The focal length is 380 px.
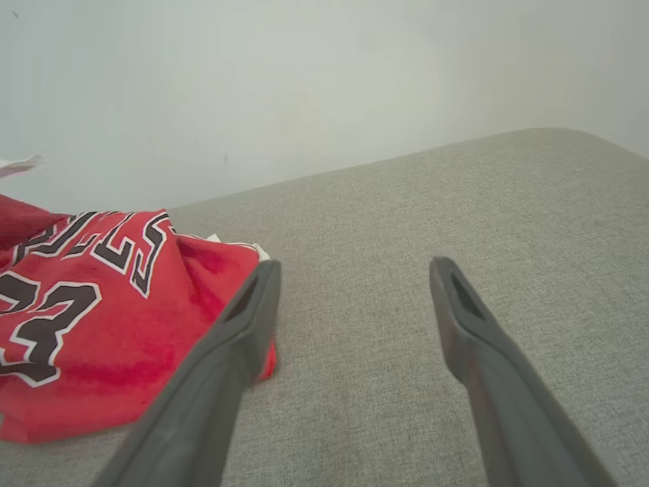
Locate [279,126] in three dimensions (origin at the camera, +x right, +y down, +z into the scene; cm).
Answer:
(-6.4, -17.3, 57.2)

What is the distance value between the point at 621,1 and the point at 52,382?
75.4cm

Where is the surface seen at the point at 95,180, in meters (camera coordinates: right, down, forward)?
(-0.346, -0.095, 0.608)

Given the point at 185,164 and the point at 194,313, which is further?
the point at 185,164

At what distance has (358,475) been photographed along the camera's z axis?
0.151m

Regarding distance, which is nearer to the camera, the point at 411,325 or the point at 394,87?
the point at 411,325

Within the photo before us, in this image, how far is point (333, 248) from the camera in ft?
0.938

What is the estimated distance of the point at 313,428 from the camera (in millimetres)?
174

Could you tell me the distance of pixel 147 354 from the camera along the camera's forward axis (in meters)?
0.215

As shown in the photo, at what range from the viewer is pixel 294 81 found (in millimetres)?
542

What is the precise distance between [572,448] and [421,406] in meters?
0.123

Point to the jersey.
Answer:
[69, 324]

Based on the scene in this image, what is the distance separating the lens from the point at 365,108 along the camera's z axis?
55.6 centimetres

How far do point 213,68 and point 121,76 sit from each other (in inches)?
4.89

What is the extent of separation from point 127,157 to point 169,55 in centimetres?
16.3

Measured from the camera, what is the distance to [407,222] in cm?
29.5

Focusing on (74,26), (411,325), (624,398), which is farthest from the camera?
(74,26)

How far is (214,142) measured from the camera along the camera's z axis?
0.582 metres
